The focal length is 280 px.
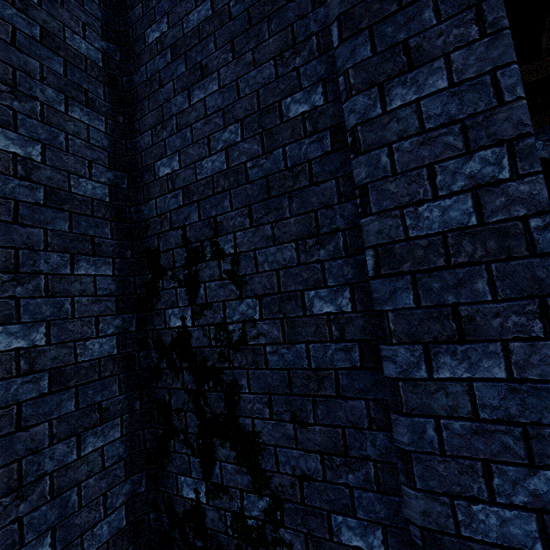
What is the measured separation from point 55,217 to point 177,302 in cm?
127

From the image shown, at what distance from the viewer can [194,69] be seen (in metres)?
2.70

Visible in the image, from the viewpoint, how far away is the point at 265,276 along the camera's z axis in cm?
224

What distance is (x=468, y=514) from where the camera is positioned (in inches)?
52.3

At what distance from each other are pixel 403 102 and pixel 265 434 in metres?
2.45

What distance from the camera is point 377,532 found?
69.9 inches

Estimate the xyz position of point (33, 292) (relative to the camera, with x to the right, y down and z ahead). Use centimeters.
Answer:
(-193, 14, 220)

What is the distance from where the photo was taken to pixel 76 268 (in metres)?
2.50

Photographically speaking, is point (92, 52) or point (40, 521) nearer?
point (40, 521)

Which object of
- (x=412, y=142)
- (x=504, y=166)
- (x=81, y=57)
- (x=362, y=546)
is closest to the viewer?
(x=504, y=166)

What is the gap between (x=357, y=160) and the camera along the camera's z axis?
5.42ft

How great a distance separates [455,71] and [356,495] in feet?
8.52

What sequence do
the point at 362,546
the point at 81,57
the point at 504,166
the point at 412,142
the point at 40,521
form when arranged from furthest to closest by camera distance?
1. the point at 81,57
2. the point at 40,521
3. the point at 362,546
4. the point at 412,142
5. the point at 504,166

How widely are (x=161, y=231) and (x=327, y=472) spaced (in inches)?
100

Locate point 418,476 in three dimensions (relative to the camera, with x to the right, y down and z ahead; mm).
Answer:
(745, 1050, 1433)

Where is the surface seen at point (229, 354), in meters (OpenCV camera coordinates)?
(-0.39, 0.68, 2.37)

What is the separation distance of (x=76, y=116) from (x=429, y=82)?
10.1 feet

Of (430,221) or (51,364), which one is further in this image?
(51,364)

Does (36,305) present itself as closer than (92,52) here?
Yes

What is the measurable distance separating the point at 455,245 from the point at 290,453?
1822 millimetres

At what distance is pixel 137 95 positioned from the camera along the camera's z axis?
10.2 ft

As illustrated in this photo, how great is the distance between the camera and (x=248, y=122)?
238cm

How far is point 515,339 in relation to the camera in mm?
1274
